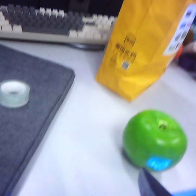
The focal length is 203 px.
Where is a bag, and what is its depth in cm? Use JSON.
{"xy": [144, 38], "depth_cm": 34.3}
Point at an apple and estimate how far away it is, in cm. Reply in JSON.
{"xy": [154, 138], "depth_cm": 24.6}
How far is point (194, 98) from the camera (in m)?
0.479
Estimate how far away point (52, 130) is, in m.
0.307
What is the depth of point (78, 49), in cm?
55.7
